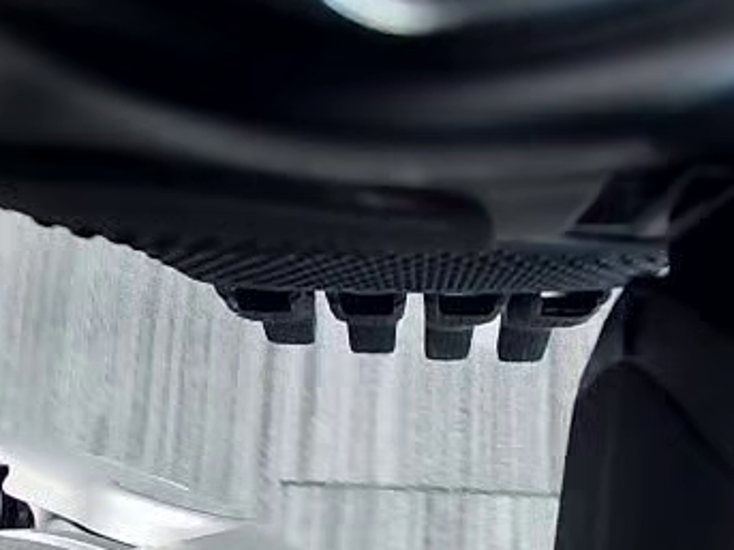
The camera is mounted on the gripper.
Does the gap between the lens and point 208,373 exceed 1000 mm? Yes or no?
no
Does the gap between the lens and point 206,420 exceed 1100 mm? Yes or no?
no
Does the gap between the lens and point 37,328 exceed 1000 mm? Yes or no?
no
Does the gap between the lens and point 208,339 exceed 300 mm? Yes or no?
yes
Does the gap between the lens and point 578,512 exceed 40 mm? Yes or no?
yes
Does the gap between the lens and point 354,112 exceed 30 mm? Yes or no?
yes
